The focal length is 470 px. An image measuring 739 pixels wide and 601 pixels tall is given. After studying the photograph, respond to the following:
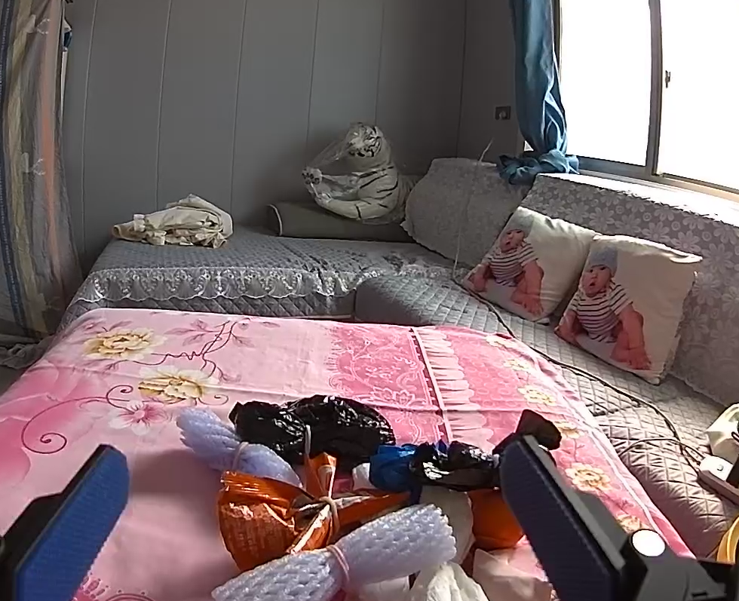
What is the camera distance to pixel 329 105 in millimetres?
2418

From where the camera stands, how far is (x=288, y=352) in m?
0.629

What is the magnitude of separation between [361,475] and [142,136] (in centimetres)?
226.6

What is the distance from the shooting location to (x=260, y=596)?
0.203 meters

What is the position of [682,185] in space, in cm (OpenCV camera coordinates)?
(133.3, -48.6, 159.1)

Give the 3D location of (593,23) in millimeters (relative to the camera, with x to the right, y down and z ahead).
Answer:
(1194, -1415, 1878)

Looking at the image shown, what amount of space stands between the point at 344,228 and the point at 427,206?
45.3 cm

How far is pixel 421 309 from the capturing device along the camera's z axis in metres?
1.320

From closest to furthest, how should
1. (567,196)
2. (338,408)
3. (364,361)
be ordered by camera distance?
(338,408), (364,361), (567,196)

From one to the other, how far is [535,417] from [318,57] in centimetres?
246.3

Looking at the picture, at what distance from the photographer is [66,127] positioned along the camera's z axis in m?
1.867

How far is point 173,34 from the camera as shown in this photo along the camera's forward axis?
6.425 feet

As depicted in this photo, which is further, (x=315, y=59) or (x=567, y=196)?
(x=315, y=59)

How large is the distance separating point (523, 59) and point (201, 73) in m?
1.607

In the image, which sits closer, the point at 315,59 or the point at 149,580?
the point at 149,580

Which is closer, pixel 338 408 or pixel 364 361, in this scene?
pixel 338 408

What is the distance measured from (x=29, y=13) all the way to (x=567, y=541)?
218.9 cm

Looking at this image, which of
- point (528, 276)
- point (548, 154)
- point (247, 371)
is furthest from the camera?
point (548, 154)

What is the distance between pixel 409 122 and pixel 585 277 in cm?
169.1

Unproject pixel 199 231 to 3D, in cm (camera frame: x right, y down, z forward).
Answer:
(-71.2, -29.5, 185.3)

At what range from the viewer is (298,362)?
0.607 metres

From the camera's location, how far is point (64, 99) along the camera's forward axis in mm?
1816

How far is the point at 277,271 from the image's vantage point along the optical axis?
1584mm
